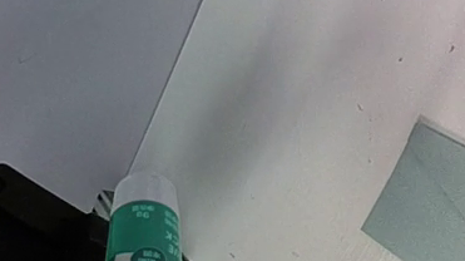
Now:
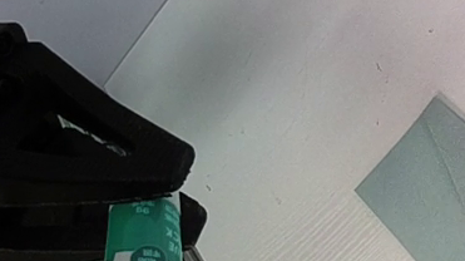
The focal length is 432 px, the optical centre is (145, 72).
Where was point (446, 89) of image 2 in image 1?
[426, 111]
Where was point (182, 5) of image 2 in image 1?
[179, 91]
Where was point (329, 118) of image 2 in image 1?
[325, 167]
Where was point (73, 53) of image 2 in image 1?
[90, 155]
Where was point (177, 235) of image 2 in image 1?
on the gripper
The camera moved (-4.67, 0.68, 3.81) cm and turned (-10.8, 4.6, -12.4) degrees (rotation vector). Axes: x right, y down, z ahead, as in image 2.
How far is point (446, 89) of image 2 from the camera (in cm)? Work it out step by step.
Same point in image 1: (426, 111)
Lens distortion: too large to triangulate
Estimated depth ≈ 31.3 cm
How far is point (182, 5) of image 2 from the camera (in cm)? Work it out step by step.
Same point in image 1: (179, 91)
Lens distortion: small
Corrected for the turn = (179, 91) rotated by (10.8, -4.6, 12.4) degrees = (148, 13)
Shift in x = 148 - 182 = -34 px
Pixels from centre = 148 - 145 = 3 px
Depth = (focal length × move right - pixels from centre × move ahead) / shift = (432 × (-4.67) - 3 × 3.81) / (-34) = (-2017.44 - 11.43) / (-34) = -2028.87 / (-34) = 59.7 cm
